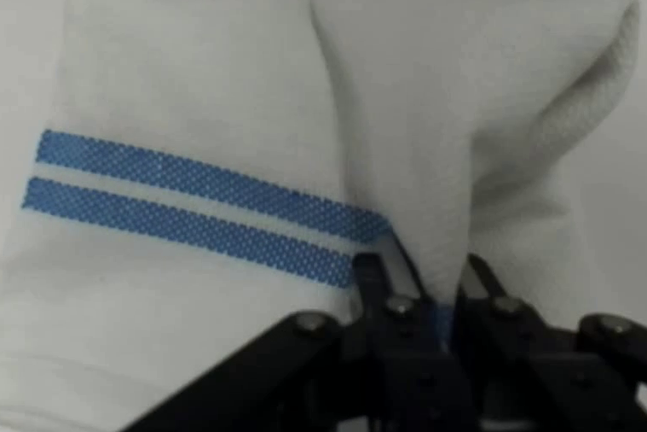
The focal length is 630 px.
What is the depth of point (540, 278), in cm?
16.7
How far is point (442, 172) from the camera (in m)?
0.145
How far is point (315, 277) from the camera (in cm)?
17.3
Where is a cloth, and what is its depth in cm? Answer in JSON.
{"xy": [212, 63], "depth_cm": 17.8}
